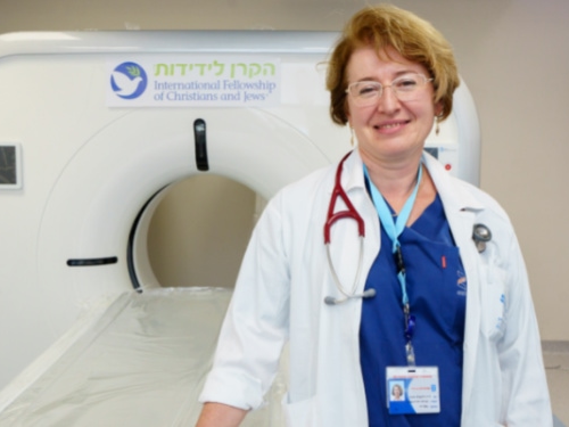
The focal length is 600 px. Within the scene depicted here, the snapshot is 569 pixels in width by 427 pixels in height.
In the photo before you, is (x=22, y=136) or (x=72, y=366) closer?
(x=72, y=366)

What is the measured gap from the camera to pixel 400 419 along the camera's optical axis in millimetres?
854

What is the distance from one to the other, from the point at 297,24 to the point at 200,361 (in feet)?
7.49

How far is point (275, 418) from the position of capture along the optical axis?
1142 mm

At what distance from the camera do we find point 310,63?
1716 mm

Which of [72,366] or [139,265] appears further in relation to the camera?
[139,265]

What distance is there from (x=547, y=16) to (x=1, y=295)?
2.95 metres

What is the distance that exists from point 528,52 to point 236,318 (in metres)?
2.87

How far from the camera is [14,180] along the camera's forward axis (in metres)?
1.74

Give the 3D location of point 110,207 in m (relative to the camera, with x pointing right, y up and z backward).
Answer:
(-0.52, 0.02, -1.78)

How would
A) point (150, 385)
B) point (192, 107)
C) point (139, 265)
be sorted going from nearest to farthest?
point (150, 385) < point (192, 107) < point (139, 265)

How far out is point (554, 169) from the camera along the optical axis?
3261 millimetres

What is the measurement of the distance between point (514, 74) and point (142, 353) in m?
2.59

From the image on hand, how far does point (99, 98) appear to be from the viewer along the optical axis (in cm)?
172

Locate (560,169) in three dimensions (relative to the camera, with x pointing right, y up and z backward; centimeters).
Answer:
(150, 24, -326)

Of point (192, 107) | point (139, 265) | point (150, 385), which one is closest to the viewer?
point (150, 385)

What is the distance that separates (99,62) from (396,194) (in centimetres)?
111

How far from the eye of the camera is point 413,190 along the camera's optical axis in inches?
38.4

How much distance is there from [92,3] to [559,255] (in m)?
2.91

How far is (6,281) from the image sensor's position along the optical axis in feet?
5.82

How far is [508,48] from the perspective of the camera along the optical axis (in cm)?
320

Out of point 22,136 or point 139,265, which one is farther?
point 139,265

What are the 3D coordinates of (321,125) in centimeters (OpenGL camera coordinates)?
(11, 25, -172)
